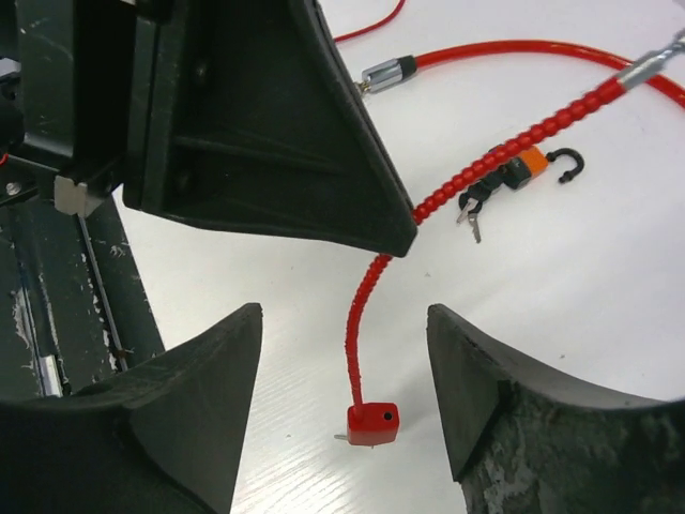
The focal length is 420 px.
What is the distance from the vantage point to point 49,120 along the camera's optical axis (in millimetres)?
87

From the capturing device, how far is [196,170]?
0.115 metres

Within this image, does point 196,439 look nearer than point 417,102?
Yes

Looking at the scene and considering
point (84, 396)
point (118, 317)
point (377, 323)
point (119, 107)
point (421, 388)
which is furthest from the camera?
point (118, 317)

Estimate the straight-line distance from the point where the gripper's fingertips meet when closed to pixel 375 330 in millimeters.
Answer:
218

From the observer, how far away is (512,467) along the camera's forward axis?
75 millimetres

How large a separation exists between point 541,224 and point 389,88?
22.7cm

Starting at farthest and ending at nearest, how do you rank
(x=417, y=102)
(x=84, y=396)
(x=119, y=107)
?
(x=417, y=102) > (x=119, y=107) > (x=84, y=396)

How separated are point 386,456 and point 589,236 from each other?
0.878 ft

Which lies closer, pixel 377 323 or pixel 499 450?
pixel 499 450

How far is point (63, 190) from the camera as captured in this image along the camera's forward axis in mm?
91

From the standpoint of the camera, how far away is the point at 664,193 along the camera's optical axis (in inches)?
15.66

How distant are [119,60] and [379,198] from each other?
7.3 cm

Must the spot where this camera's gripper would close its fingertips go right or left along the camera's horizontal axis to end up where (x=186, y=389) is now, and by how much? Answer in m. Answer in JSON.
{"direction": "left", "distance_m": 0.030}

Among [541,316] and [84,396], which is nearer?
[84,396]

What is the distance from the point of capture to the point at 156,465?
0.069 m

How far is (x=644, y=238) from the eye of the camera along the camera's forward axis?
1.246ft

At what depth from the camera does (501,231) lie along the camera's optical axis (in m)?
0.392

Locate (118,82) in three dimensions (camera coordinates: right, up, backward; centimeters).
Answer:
(-5.0, 4.0, -9.2)

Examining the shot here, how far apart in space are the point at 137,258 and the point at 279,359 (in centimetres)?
17.8

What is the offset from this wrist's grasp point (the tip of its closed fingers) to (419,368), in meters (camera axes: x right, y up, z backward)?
(0.061, -0.070, -0.196)

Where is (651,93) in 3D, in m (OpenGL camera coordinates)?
(0.330, 0.182, -0.448)

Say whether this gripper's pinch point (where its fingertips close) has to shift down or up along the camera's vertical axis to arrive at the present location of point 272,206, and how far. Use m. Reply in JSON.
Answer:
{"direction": "up", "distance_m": 0.035}

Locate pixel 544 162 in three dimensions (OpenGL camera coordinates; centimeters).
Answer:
(19.1, 9.6, -40.2)

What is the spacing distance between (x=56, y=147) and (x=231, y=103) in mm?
40

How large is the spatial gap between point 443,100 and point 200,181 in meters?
0.409

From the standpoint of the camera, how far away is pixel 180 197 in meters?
0.115
